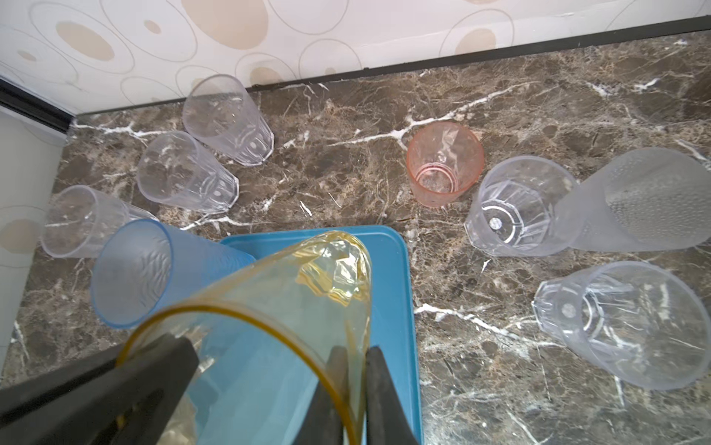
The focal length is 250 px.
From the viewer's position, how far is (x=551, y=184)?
234mm

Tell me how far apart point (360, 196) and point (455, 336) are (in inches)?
7.64

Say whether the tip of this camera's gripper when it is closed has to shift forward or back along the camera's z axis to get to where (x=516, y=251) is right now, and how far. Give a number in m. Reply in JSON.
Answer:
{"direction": "forward", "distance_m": 0.141}

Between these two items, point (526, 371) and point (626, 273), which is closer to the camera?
point (626, 273)

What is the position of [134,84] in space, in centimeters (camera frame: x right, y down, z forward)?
(-38.3, -22.2, 43.2)

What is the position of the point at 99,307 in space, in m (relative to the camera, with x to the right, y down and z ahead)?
(-0.211, 0.067, 0.205)

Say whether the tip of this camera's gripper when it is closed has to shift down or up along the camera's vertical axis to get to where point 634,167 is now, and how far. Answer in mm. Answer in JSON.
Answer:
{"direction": "up", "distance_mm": 92}

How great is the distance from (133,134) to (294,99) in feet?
0.98

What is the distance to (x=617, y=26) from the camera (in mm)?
341

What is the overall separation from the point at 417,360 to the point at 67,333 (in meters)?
0.51

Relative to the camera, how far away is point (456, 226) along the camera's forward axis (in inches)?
12.14

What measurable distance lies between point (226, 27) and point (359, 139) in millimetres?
234

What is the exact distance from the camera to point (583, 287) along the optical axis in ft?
0.65

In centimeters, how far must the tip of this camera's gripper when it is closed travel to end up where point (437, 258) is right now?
23.2

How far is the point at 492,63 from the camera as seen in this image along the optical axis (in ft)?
1.14

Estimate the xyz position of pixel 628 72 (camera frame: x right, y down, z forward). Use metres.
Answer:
(0.343, -0.174, 0.312)

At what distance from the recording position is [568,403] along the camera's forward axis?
25.1cm

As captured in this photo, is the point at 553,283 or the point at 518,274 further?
the point at 518,274

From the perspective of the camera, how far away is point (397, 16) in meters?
0.34

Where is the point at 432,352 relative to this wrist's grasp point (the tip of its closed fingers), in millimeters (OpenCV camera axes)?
(88, 89, 187)

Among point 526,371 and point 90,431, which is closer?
point 90,431

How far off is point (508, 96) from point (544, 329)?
27.2 cm

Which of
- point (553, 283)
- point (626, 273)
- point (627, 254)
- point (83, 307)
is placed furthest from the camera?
point (83, 307)

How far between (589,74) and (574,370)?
0.34 meters

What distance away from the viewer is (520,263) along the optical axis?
0.29 meters

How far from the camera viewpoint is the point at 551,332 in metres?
0.26

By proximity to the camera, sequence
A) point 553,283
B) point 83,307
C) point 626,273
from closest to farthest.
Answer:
point 626,273
point 553,283
point 83,307
